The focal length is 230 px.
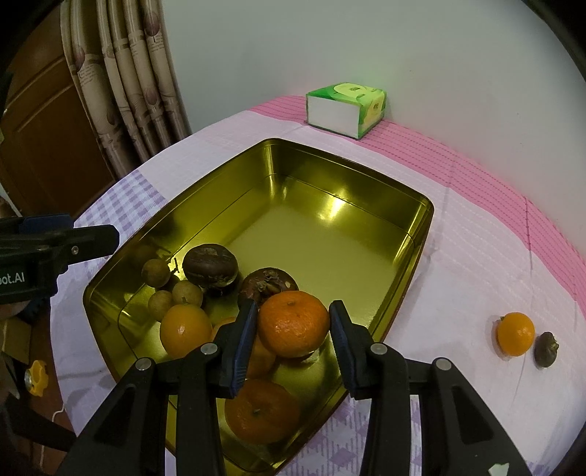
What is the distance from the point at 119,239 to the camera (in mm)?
110

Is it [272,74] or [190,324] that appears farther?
[272,74]

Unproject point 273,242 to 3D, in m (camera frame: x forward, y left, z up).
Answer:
(0.192, 0.016, 0.005)

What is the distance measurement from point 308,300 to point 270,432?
7.4 centimetres

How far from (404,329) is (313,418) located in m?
0.088

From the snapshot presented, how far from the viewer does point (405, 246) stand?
18.0 centimetres

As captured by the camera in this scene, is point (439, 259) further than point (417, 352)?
Yes

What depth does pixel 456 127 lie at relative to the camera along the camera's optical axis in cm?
26.6

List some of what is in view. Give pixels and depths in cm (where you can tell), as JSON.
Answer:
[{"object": "small dark fruit", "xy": [546, 348]}, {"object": "bench cloth", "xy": [476, 256], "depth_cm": 17.1}, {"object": "gold tin", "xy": [414, 234]}]

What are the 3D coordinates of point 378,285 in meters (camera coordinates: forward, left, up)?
(0.163, -0.067, -0.028)

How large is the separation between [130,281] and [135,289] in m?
0.011

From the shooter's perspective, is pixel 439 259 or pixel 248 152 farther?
pixel 248 152

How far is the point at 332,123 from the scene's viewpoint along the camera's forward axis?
1.002 ft

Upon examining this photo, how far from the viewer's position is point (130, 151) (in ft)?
2.450

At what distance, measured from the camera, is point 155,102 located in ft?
2.244

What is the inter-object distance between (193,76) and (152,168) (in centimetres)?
63.6

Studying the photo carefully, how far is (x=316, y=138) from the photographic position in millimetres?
304

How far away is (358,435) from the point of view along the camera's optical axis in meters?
0.101
